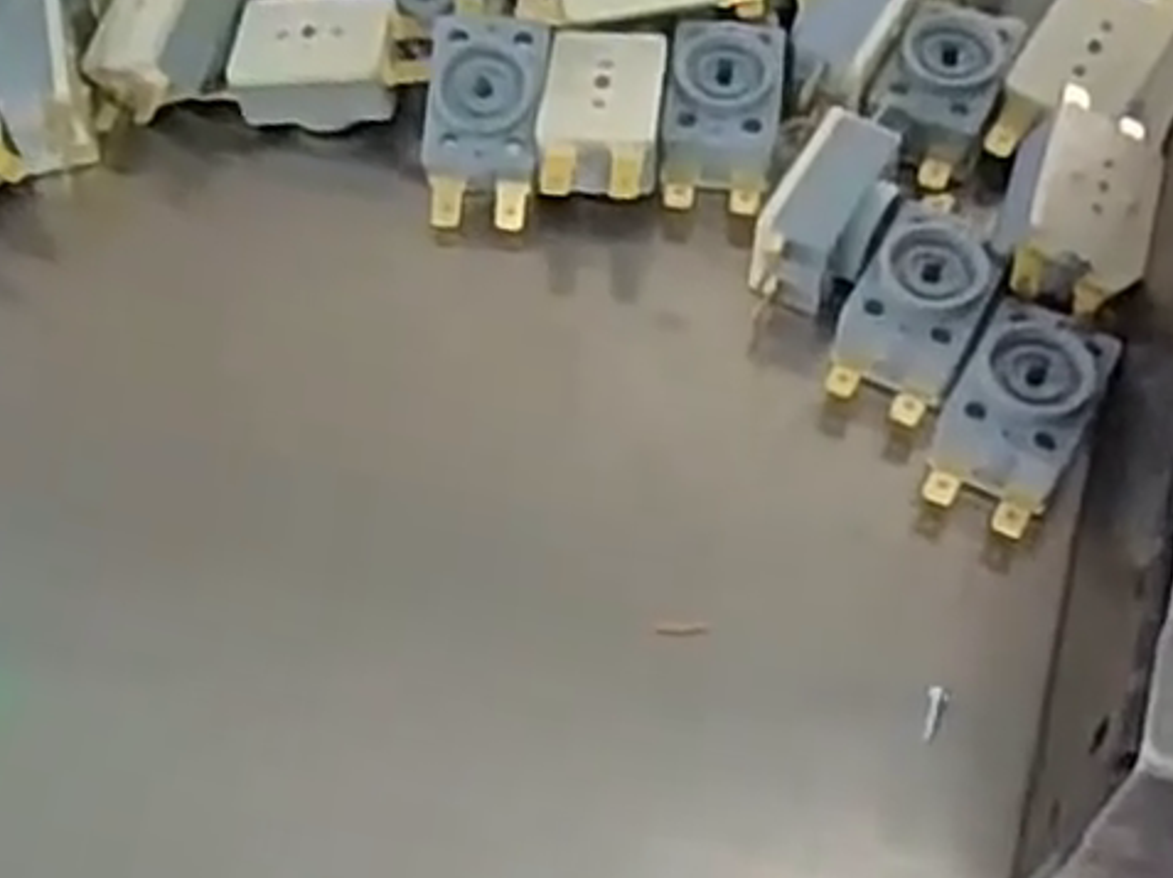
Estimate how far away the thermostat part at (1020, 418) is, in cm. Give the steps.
Opposite edges: (1041, 306), (946, 508)
Actual span ≈ 4.5 cm
Span in pixels = sqrt((1041 - 946)^2 + (508 - 306)^2) = 223 px
Focal length ≈ 1670 px
Depth = focal length * actual span / span in pixels = 1670 * 4.5 / 223 = 33.7 cm
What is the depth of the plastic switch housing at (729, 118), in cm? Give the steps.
Opposite edges: (752, 23), (732, 213)
Actual span ≈ 4.4 cm
Span in pixels = sqrt((752 - 732)^2 + (213 - 23)^2) = 191 px
Depth = focal length * actual span / span in pixels = 1670 * 4.4 / 191 = 38.5 cm
